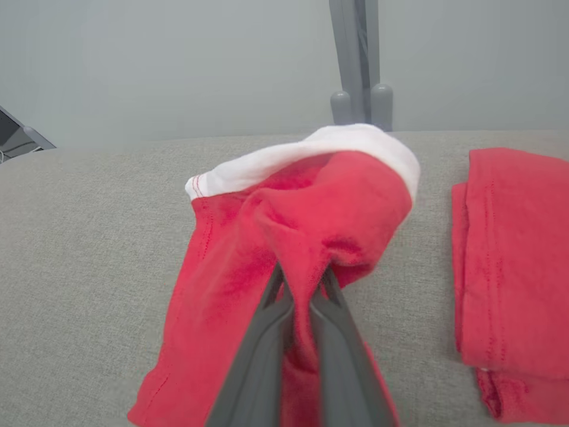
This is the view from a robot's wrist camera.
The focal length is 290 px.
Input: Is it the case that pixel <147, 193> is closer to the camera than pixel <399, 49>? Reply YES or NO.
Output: YES.
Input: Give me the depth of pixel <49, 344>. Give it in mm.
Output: 249
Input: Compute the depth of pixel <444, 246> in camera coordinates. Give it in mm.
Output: 208
